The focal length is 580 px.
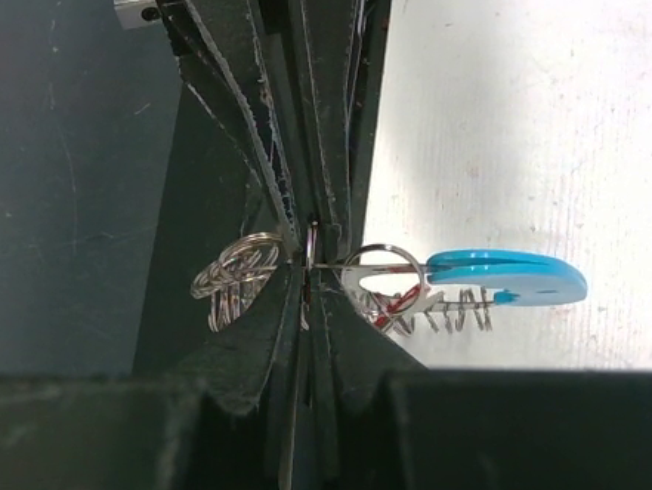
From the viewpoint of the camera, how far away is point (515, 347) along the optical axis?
1.168ft

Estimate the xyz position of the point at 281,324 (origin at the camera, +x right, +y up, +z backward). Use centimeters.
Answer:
(-0.8, -1.4, -10.3)

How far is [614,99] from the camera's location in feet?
1.177

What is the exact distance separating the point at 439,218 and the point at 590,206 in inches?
3.58

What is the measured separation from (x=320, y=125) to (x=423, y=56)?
295 mm

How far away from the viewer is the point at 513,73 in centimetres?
37.9

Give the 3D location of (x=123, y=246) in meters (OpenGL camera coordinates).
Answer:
(-0.155, -0.001, -0.442)

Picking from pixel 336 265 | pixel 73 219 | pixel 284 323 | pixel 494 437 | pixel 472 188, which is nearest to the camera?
pixel 494 437

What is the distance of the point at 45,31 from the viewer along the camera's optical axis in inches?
19.64

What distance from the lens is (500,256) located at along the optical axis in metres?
0.155

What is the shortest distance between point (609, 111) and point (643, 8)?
2.83 inches

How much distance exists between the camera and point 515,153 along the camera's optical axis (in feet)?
1.220

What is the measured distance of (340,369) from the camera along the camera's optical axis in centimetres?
8.3

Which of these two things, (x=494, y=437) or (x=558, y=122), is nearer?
(x=494, y=437)

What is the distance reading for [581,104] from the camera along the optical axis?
0.364m

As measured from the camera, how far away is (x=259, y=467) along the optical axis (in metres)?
0.058

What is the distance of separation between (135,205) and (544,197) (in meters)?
0.295

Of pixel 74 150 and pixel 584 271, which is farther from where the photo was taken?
pixel 74 150

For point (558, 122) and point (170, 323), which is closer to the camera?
point (558, 122)

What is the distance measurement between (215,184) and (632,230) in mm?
278

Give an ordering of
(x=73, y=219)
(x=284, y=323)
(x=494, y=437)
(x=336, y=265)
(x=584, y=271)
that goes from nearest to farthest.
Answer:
1. (x=494, y=437)
2. (x=284, y=323)
3. (x=336, y=265)
4. (x=584, y=271)
5. (x=73, y=219)

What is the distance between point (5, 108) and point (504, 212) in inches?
16.86

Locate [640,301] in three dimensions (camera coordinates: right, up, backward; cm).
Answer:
(18.2, -3.2, -34.0)
